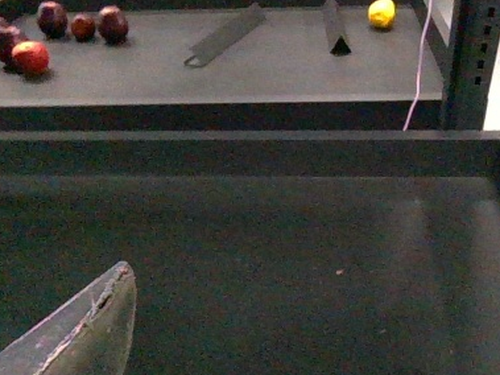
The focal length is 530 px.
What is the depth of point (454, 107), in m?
0.799
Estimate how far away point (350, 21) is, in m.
1.381
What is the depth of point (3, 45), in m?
1.186
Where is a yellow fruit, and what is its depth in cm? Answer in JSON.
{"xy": [381, 9], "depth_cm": 132.1}
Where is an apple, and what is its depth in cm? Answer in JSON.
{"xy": [31, 56], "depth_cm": 113.5}
